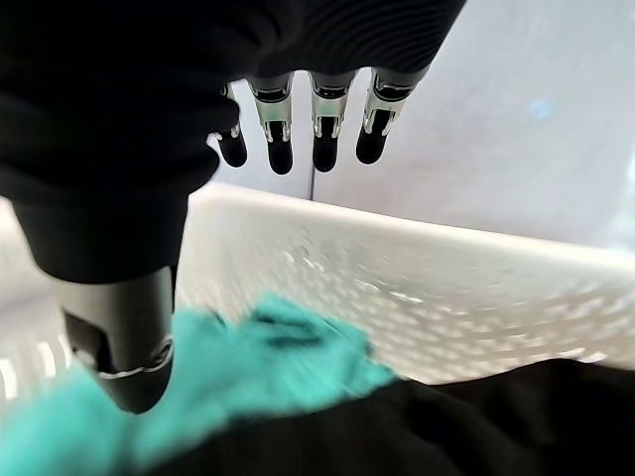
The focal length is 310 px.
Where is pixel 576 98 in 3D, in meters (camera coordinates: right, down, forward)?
(0.298, -0.166, 0.338)

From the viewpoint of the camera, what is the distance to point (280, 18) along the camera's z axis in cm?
6.1

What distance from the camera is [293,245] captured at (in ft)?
0.922

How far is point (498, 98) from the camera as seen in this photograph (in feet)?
1.228

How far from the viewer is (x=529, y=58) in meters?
0.353

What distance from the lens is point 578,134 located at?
0.342 meters

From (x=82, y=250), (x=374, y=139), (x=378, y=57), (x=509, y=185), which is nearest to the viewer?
(x=82, y=250)

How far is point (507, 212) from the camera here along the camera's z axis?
38.8 cm

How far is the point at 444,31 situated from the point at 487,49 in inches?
15.30

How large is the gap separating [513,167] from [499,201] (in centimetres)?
4.3

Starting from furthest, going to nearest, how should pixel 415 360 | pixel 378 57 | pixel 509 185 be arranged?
pixel 509 185 > pixel 415 360 > pixel 378 57

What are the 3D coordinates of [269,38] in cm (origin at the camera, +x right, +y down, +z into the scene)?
(-0.6, -4.2, 6.2)

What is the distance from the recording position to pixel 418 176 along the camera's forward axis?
1.423 ft

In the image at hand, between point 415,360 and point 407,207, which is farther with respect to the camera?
point 407,207

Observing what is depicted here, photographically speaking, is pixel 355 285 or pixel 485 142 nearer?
pixel 355 285

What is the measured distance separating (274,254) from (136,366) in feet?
0.715

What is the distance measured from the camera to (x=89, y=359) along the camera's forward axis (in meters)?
0.069

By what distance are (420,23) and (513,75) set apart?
39.2 cm

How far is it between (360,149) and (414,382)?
0.128m

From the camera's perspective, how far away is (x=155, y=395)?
82mm

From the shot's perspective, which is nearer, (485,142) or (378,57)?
(378,57)

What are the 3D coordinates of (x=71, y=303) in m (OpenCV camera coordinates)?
(-0.046, 0.010, 0.063)

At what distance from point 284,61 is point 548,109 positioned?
1.342ft
